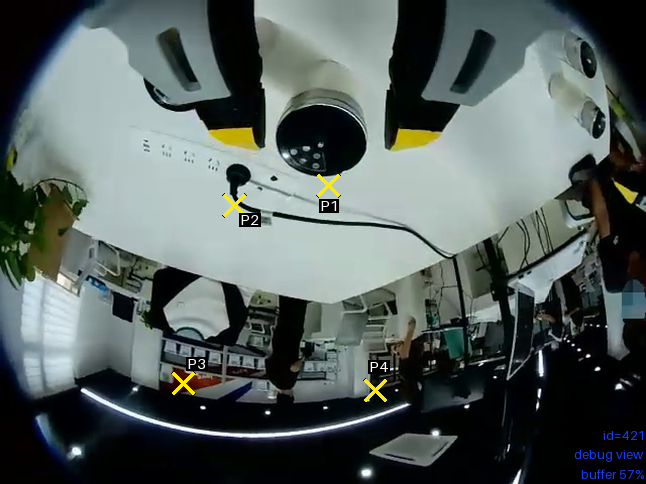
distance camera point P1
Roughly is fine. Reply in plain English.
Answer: The camera sees point P1 at a depth of 31 cm.
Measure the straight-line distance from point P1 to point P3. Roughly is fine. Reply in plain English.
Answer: distance from point P1 to point P3 is roughly 534 cm
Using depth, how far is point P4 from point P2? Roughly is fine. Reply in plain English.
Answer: Point P4 and point P2 sit about 654 cm from each other.
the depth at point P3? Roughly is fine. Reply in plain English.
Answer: Along the camera's viewing axis, point P3 is 312 cm out.
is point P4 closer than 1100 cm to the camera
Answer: Yes.
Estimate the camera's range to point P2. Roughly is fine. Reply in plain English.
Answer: Point P2 has a depth from the camera of 35 cm.
